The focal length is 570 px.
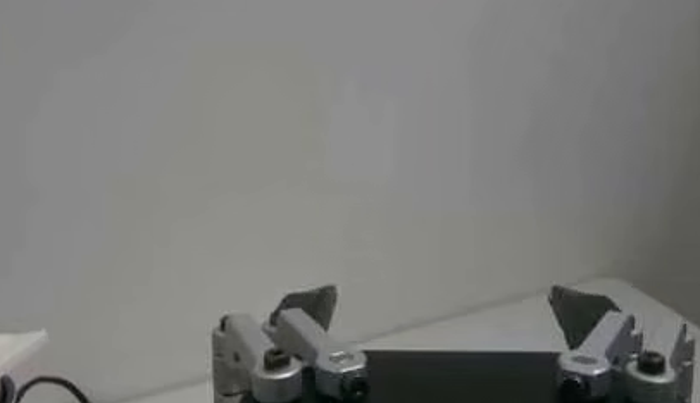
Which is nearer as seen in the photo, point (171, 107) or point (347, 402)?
point (347, 402)

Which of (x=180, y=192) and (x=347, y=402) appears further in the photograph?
(x=180, y=192)

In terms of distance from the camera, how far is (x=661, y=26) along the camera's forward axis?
0.630 metres

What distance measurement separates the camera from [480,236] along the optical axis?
67.3 cm

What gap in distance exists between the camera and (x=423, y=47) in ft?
2.085

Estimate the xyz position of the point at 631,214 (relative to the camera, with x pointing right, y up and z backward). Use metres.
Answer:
(0.351, -0.017, -0.669)

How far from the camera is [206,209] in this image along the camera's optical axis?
26.14 inches

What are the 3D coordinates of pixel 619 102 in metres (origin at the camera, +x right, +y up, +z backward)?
(0.328, 0.120, -0.646)

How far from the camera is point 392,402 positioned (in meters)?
0.143

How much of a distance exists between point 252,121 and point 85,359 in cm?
33.2

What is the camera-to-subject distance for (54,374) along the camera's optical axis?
0.696 meters

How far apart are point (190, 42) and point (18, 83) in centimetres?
18.8

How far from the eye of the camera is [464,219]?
66.9 centimetres

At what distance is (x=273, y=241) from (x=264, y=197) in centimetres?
5.3

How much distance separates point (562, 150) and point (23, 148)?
0.610m

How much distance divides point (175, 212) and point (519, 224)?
0.402m

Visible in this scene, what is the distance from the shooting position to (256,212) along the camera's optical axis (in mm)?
665

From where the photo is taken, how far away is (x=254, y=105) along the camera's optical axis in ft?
2.117

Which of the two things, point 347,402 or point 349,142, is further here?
point 349,142

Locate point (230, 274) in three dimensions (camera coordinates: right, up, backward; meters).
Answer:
(-0.135, -0.083, -0.678)

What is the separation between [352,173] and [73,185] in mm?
307
